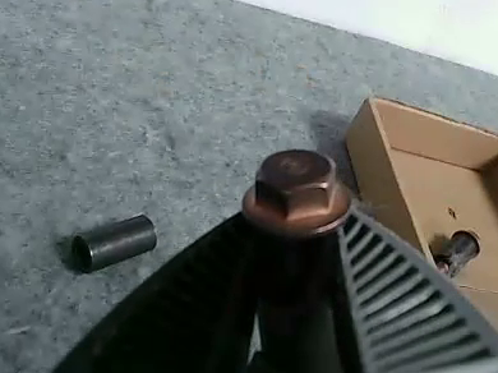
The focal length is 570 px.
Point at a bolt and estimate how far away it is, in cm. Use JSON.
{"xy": [295, 188], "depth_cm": 10.7}
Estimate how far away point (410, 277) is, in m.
0.094
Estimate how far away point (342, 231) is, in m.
0.109
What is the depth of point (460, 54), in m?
0.654
